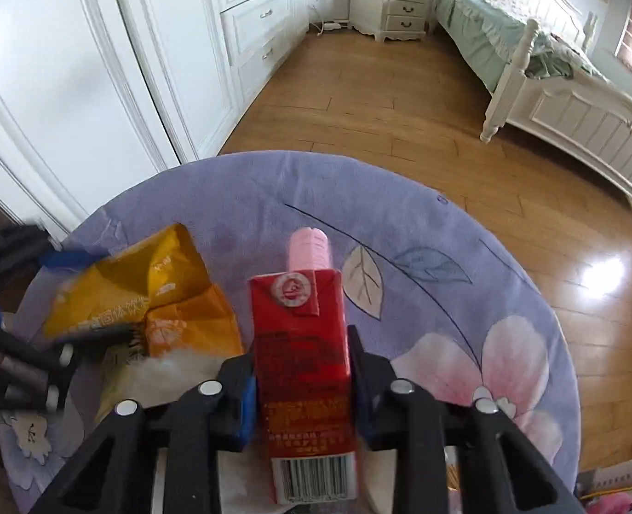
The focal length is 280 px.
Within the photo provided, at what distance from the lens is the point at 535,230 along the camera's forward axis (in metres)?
0.883

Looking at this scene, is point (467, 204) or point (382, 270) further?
point (467, 204)

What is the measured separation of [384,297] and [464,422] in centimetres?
13.2

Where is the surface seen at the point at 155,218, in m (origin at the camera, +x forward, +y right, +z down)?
(0.222, -0.142, -0.035)

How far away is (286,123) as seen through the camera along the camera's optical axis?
1.125m

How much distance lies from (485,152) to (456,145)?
16.0 cm

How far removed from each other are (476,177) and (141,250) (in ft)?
3.872

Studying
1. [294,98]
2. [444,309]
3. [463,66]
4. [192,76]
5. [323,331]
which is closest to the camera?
[323,331]

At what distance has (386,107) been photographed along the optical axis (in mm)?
1201

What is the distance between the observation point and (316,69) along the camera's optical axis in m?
1.409

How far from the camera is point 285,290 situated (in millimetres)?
90

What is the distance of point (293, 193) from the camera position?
0.757ft

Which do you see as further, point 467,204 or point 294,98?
point 294,98

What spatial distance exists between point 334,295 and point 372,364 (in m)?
0.027

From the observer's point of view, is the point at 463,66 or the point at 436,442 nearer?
the point at 436,442

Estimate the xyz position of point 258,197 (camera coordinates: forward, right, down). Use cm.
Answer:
(23.0, -4.8, -5.0)

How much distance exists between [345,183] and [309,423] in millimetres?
194

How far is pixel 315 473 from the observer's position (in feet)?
0.250

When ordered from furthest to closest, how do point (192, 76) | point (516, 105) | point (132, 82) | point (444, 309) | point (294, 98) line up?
point (294, 98) → point (516, 105) → point (192, 76) → point (132, 82) → point (444, 309)

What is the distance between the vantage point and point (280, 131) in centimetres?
109.1

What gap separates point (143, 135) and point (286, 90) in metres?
0.927

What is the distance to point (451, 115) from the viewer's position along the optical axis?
1.208 m

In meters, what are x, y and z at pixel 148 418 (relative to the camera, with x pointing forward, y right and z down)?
(0.063, -0.049, 0.047)
